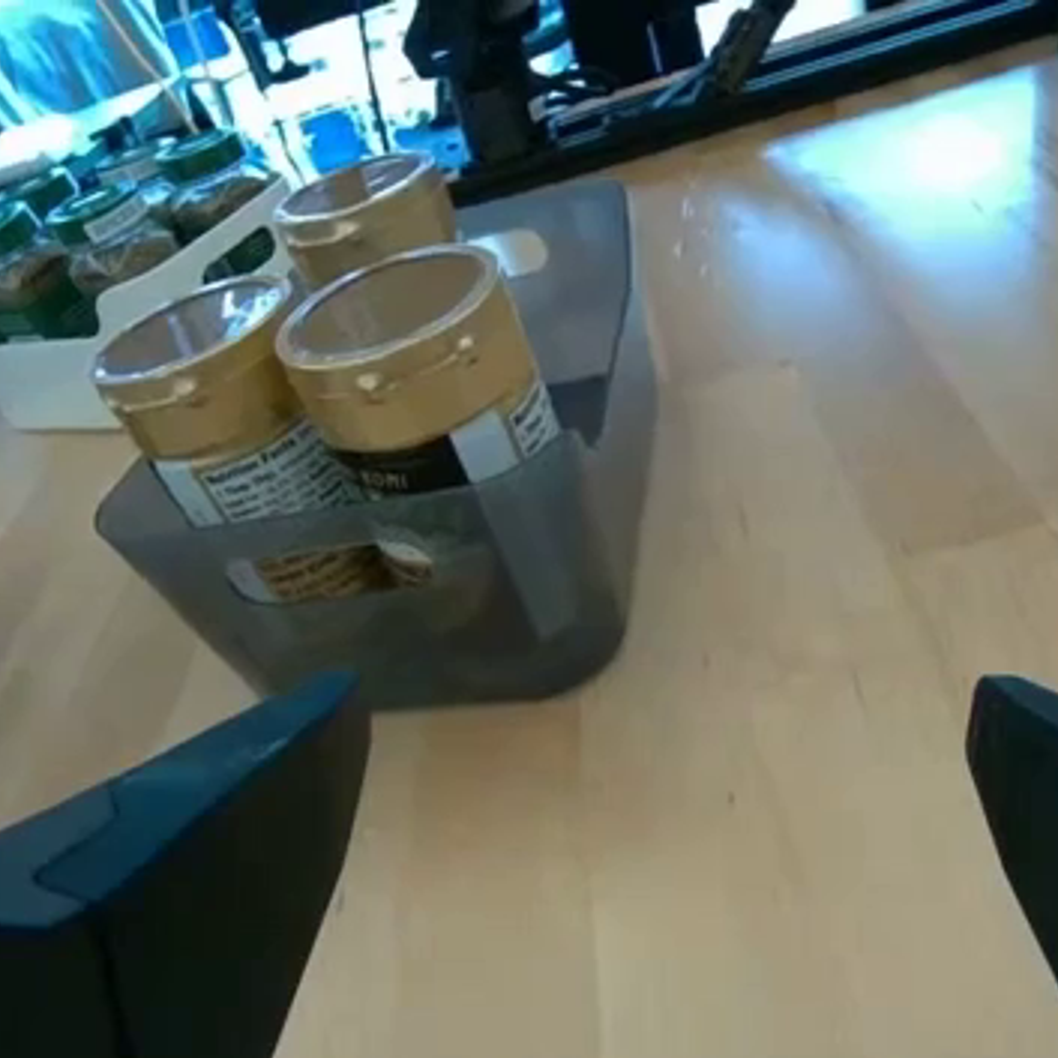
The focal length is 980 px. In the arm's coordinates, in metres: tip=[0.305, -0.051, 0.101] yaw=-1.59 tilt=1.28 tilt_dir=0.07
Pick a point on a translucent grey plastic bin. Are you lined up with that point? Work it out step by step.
Translucent grey plastic bin: pixel (502, 511)
Going straight down, the gripper lands: below the image
Gap right in the image ≈ -0.043 m
Gap up in the image ≈ 0.118 m
Image right, in the arm's axes = (cos(yaw), sin(yaw)) = (cos(-1.59), sin(-1.59)) = (-0.019, -1.000)
Image up, in the arm's axes = (-sin(yaw), cos(yaw)) = (1.000, -0.019)
Move = gap right × image right + gap up × image up = -0.043 × (-0.019, -1.000) + 0.118 × (1.000, -0.019) = (0.119, 0.041) m
Target = tip + move = (0.305, -0.051) + (0.119, 0.041) = (0.424, -0.010) m
Distance to move = √(0.119² + 0.041²) = 0.126 m
Lined up (within 0.02 m)? 0.126 ≥ 0.02, so no
